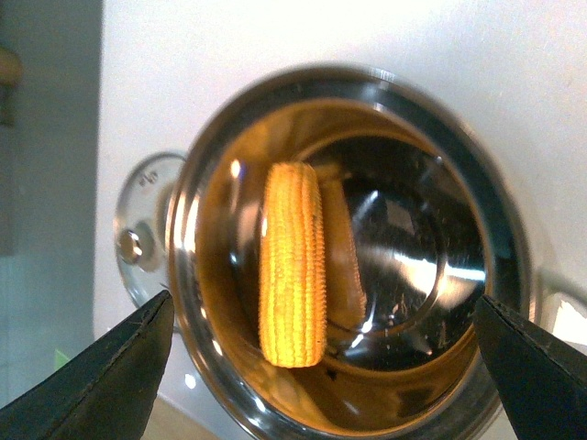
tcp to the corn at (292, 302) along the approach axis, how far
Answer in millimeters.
128 mm
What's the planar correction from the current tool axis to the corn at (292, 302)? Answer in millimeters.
left 10 mm, down 114 mm
